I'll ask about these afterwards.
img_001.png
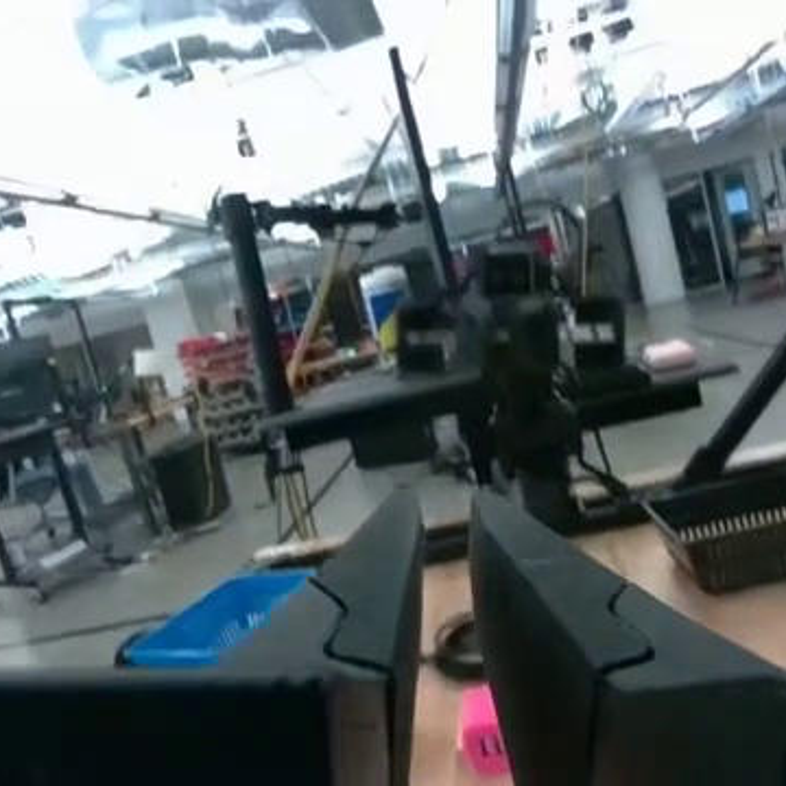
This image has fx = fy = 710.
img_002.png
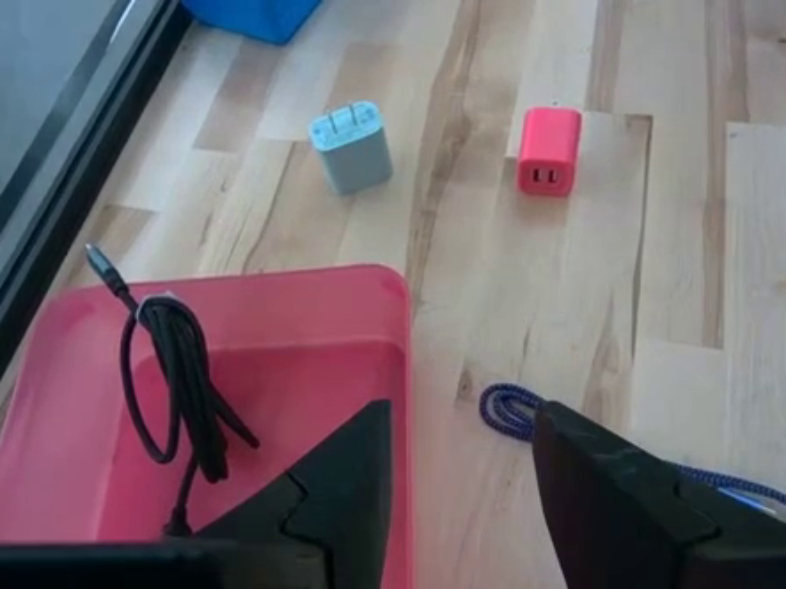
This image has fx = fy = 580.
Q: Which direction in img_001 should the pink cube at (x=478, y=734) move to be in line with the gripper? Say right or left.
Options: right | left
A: left
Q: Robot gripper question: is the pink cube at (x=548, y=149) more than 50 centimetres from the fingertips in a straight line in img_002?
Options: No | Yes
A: No
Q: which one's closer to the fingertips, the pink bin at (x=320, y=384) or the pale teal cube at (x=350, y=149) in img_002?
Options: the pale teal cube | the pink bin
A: the pink bin
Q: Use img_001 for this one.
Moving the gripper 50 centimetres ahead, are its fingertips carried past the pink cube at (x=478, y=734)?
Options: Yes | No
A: Yes
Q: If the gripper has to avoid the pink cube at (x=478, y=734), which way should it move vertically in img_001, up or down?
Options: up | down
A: up
